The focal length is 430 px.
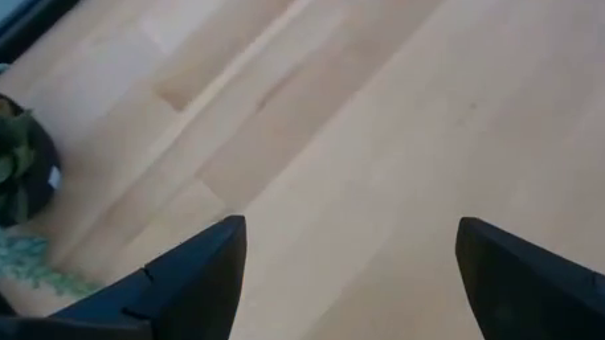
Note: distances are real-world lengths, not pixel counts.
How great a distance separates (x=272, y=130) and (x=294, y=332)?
0.15m

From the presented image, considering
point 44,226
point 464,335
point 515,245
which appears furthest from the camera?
point 44,226

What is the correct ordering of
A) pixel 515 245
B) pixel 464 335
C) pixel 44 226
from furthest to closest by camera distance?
pixel 44 226, pixel 464 335, pixel 515 245

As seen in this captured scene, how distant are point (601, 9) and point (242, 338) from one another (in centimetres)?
37.5

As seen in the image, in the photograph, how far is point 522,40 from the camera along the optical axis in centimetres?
33.3

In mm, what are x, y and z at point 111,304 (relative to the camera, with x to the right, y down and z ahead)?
(-28, 20, 64)

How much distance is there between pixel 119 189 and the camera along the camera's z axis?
335 mm

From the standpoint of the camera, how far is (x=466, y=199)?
0.31 metres

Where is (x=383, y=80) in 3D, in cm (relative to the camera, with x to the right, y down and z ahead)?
(6.4, -7.1, 33.7)

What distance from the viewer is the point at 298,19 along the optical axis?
1.169ft

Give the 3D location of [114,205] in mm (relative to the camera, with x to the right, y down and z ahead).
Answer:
(-145, 28, 333)

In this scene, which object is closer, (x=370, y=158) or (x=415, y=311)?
(x=415, y=311)

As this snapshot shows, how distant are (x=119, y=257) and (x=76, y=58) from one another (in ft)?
0.57

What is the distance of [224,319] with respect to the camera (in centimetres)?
9.4

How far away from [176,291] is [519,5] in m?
0.37

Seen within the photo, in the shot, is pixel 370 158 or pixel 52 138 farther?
pixel 52 138

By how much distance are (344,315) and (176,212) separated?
146mm

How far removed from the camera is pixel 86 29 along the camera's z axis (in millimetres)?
372

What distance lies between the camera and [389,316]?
296 millimetres

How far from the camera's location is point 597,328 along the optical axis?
0.06 metres

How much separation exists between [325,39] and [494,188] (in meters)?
0.18

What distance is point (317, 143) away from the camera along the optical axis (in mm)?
330
